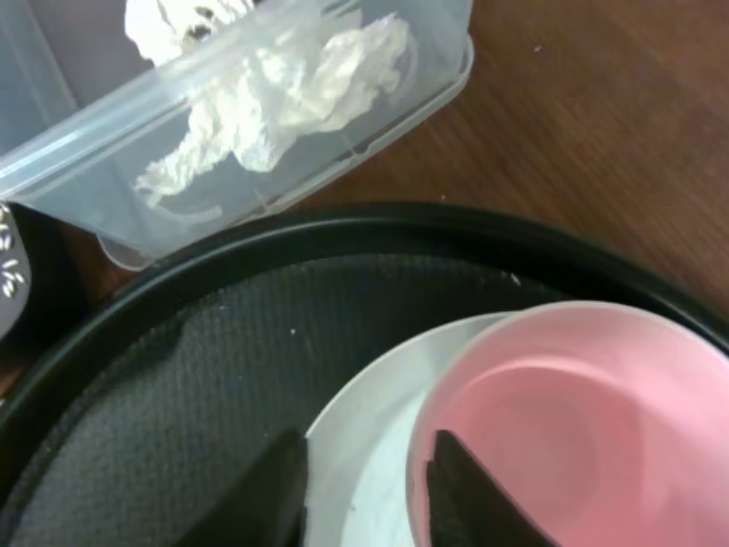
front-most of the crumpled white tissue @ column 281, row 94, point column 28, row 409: the crumpled white tissue @ column 281, row 94
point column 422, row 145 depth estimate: 230 mm
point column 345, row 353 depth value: 206 mm
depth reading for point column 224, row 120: 157 mm
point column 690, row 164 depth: 213 mm
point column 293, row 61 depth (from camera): 158 mm
